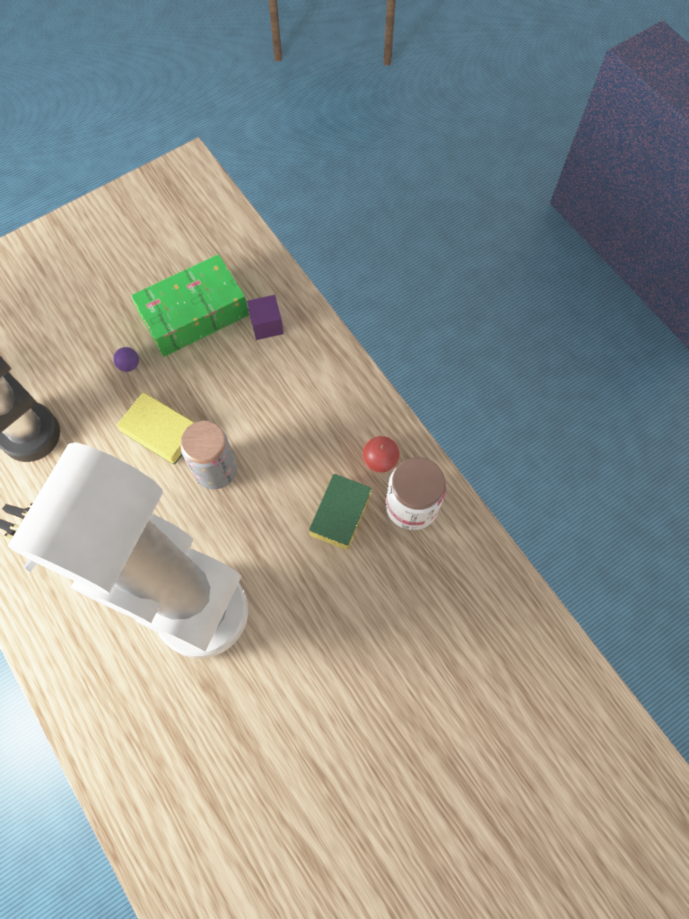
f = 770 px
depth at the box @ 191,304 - 4 ft
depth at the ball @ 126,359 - 4 ft
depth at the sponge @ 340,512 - 4 ft
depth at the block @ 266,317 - 4 ft
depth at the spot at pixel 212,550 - 4 ft
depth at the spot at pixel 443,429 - 7 ft
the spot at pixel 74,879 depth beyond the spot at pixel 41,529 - 3 ft
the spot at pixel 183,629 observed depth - 3 ft
